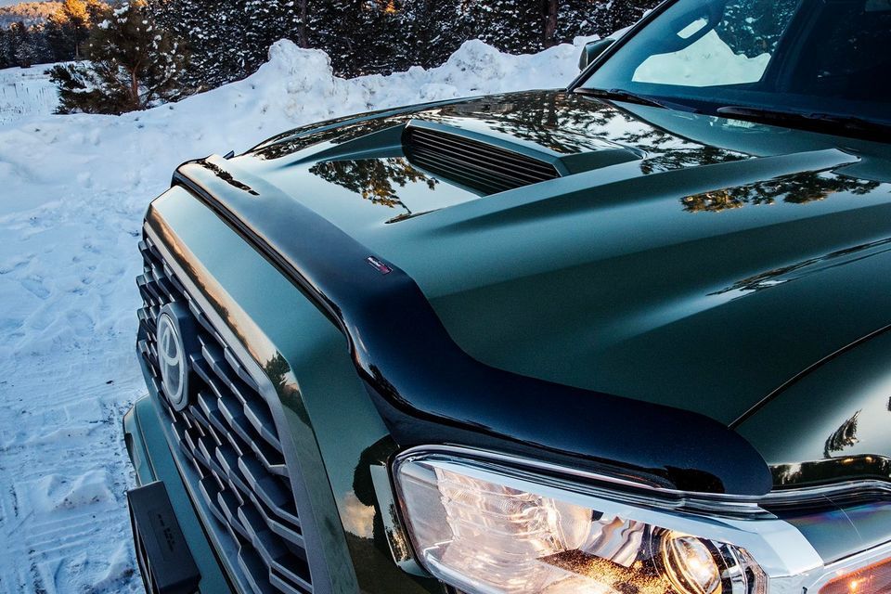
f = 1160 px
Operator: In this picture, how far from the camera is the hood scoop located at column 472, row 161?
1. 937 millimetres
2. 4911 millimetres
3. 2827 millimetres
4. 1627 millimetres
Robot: 3
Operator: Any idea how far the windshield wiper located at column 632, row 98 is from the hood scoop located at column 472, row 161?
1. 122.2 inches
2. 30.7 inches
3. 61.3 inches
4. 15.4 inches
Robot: 2
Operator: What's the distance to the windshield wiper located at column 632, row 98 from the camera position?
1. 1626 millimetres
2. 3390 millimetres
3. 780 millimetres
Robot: 2
